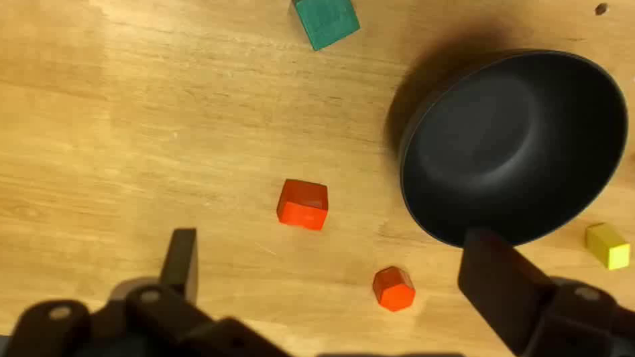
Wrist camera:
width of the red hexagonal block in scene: 3.9 centimeters.
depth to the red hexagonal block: 49.9 centimeters.
